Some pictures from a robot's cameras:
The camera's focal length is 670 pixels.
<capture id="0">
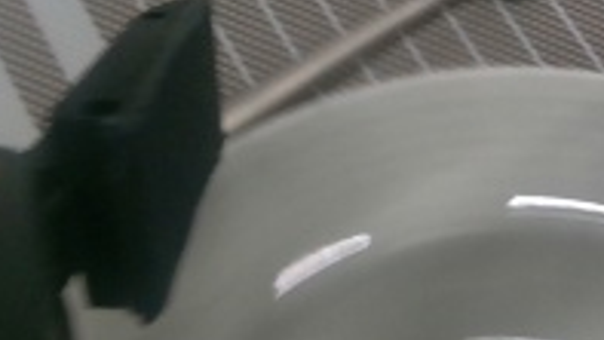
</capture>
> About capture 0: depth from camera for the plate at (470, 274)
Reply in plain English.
It's roughly 5.3 in from the lens.
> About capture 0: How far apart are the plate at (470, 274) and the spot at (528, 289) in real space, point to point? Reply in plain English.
Around 0.5 in.
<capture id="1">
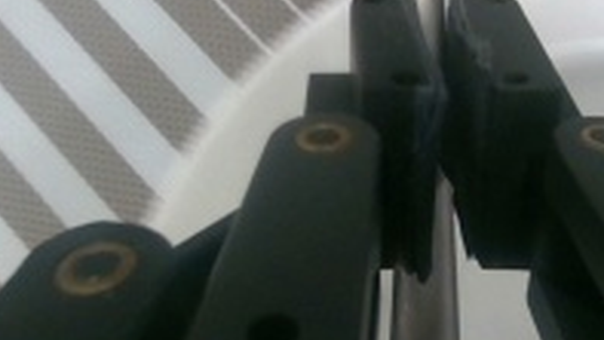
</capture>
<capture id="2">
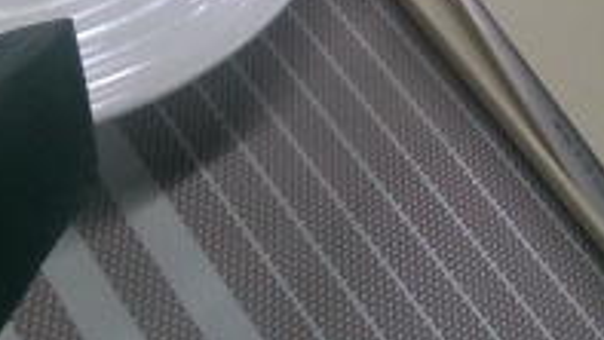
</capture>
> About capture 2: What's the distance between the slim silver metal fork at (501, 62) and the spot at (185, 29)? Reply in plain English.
It's about 3.9 in.
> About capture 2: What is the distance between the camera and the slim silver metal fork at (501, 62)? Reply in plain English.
Maybe 8.2 in.
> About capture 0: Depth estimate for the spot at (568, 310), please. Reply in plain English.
It's 5.4 in away.
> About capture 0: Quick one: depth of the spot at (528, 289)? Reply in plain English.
Estimated at 5.3 in.
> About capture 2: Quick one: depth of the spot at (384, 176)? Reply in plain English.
Its depth is about 7.7 in.
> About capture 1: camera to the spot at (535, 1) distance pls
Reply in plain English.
It's about 5.1 in away.
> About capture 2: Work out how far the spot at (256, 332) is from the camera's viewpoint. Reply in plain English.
It's about 7.0 in away.
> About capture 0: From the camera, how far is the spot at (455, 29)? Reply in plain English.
Close to 6.2 in.
